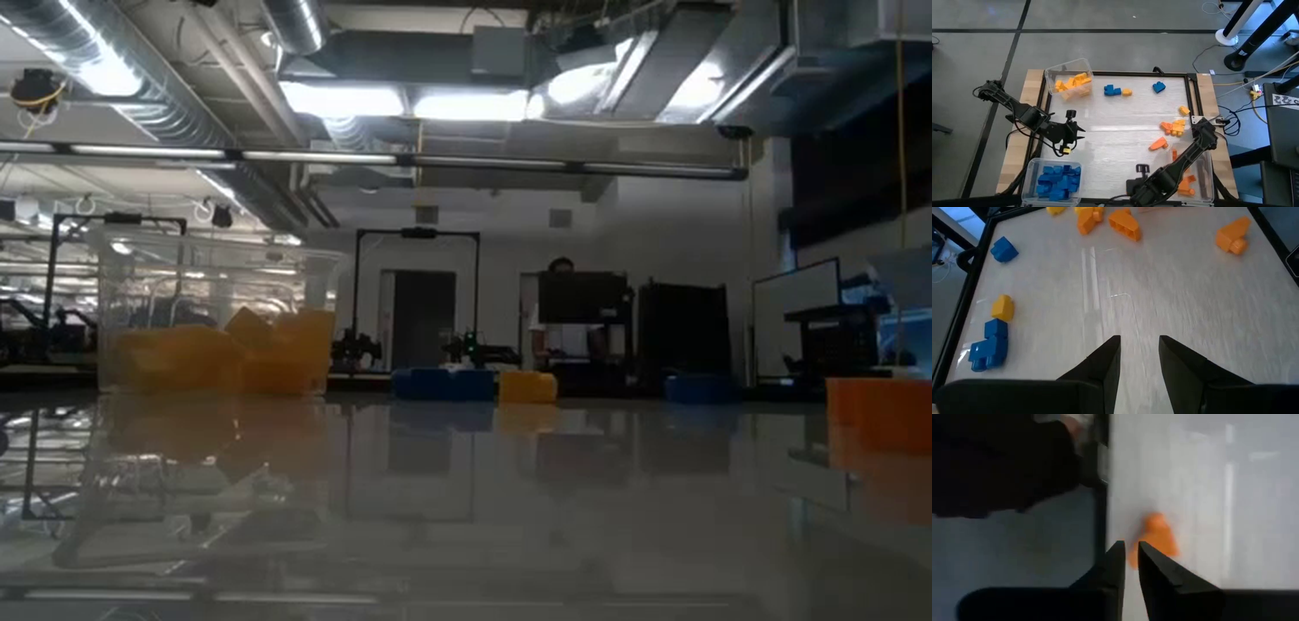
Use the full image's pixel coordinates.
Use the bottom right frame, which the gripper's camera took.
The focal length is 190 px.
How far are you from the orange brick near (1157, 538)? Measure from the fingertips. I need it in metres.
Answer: 0.132 m from the fingertips.
